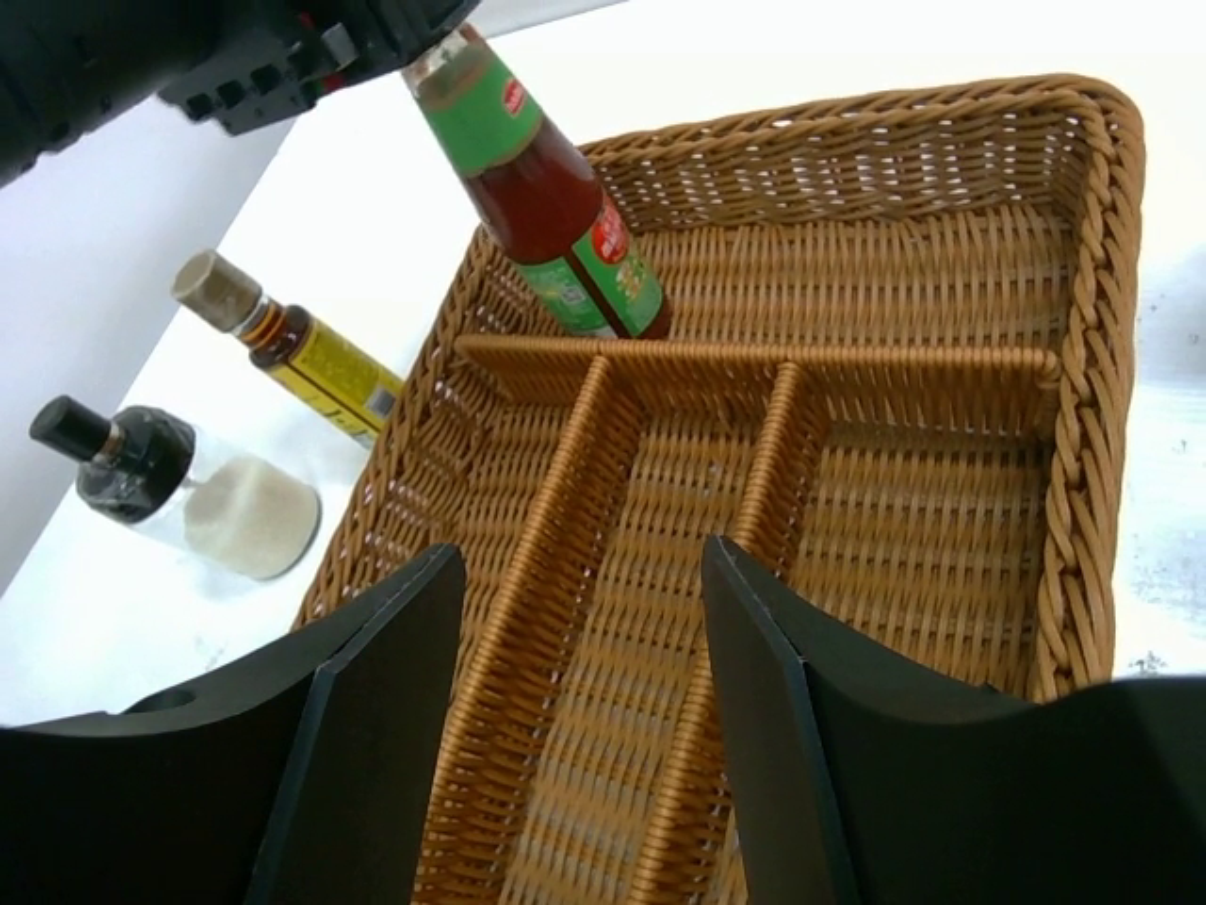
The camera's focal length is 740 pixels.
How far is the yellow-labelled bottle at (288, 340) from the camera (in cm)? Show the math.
True span ~ 3.4 cm
Edge pixels: (266, 371), (308, 313)
Apparent span = sqrt((308 - 266)**2 + (371 - 313)**2) = 72 px
Distance from the camera = focal length * true span / apparent span = 740 * 3.4 / 72 = 34.9 cm
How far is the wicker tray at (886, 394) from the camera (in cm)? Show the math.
True span ~ 29.5 cm
Edge pixels: (357, 489), (1118, 489)
Apparent span = 1118 - 357 = 761 px
Distance from the camera = focal length * true span / apparent span = 740 * 29.5 / 761 = 28.7 cm
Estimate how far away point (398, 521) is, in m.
0.355
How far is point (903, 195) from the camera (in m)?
0.331
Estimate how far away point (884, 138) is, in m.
0.313
